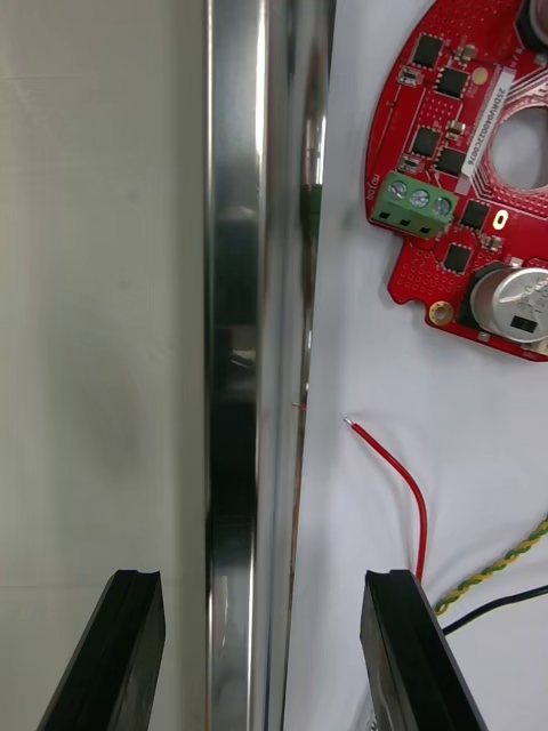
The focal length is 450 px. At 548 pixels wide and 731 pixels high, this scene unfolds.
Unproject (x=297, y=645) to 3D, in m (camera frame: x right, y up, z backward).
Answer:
(0.010, -0.088, -0.140)

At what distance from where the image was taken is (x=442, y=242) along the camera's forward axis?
0.108m

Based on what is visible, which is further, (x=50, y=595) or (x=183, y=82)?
(x=50, y=595)

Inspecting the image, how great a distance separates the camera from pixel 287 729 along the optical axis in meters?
0.149

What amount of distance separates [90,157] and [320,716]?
18.1 cm

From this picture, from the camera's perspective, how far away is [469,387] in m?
0.122

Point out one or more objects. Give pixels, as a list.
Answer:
- thin red wire (410, 480)

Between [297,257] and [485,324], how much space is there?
46mm

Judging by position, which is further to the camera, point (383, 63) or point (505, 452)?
point (505, 452)

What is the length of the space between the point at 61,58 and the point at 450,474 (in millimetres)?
143

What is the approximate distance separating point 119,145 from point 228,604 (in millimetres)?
107

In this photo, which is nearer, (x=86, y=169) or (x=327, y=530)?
(x=86, y=169)

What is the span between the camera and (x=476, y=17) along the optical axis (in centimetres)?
9.8

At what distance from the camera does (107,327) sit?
0.114 m

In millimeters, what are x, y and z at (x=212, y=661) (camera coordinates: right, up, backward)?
(-12, -69, -103)

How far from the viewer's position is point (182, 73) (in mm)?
101

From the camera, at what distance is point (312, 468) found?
125 millimetres

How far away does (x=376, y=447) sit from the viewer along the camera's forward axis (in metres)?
0.124
